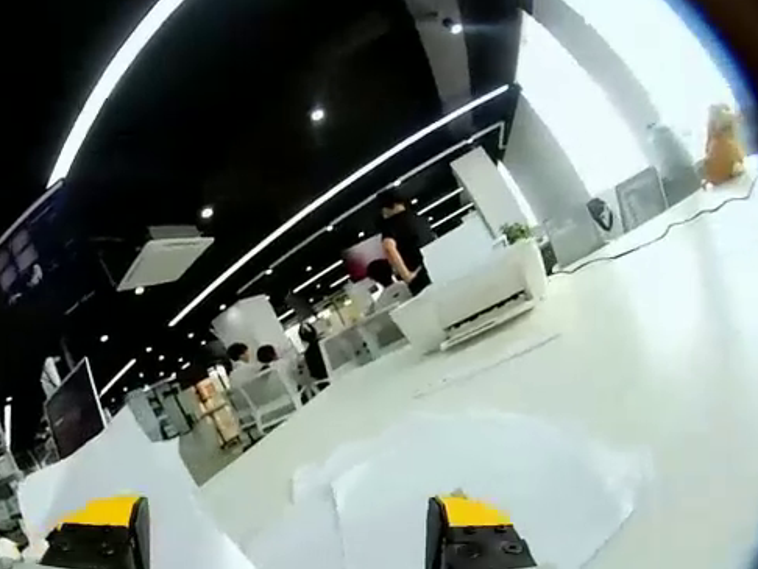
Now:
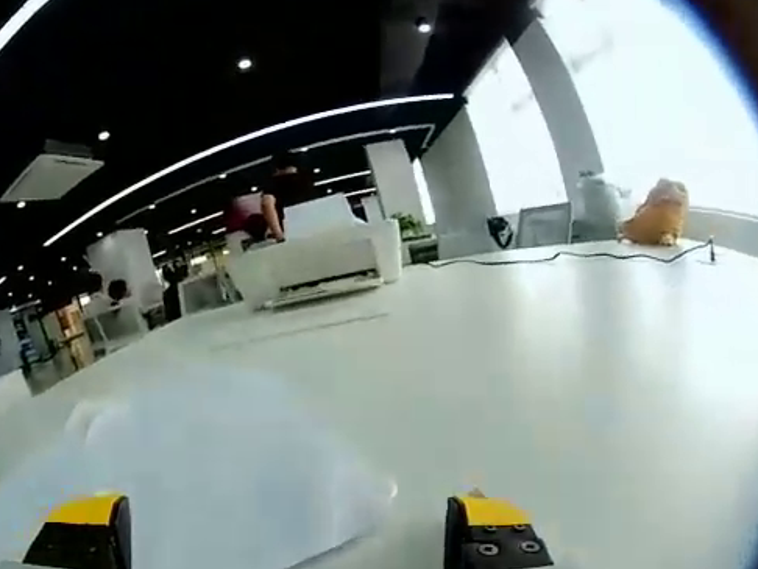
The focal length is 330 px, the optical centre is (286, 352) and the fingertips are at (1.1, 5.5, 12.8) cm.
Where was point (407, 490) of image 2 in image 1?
[657, 465]
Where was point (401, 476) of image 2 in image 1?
[656, 453]
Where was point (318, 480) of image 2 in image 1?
[597, 480]
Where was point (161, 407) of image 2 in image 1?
[406, 461]
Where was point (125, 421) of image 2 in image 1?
[371, 480]
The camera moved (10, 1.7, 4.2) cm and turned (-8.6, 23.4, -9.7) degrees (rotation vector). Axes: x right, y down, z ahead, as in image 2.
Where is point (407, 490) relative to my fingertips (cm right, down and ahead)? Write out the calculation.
Match in image 1: (657, 465)
Lens distortion: too large to triangulate
Estimated depth ≈ 13.6 cm
Right of the camera ≈ 5.6 cm
Down from the camera ≈ 6.4 cm
From the fingertips = (right, down, depth) - fingertips = (5.6, 6.4, 13.6) - (1.1, 5.5, 12.8) = (4.5, 0.9, 0.8) cm
If I closed now, would that point be between the fingertips? maybe
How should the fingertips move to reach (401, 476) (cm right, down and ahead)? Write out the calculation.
Match in image 1: (656, 453)
Lens distortion: too large to triangulate
Estimated depth ≈ 14.7 cm
Right of the camera ≈ 5.7 cm
Down from the camera ≈ 6.1 cm
From the fingertips = (right, down, depth) - fingertips = (5.7, 6.1, 14.7) - (1.1, 5.5, 12.8) = (4.6, 0.6, 1.9) cm
If I closed now, would that point be between the fingertips? no
